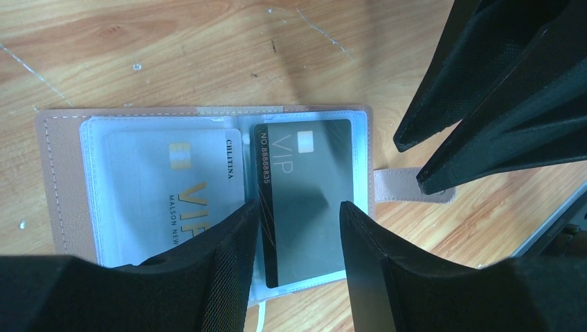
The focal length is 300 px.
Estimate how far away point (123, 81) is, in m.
0.124
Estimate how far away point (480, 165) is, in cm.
11.8
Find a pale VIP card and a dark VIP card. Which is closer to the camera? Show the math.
Pale VIP card: at (165, 181), depth ≈ 12.7 cm
Dark VIP card: at (302, 149), depth ≈ 15.4 cm
Comparison: 12.7 < 15.4
Closer to the camera: pale VIP card
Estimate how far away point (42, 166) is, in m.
0.115
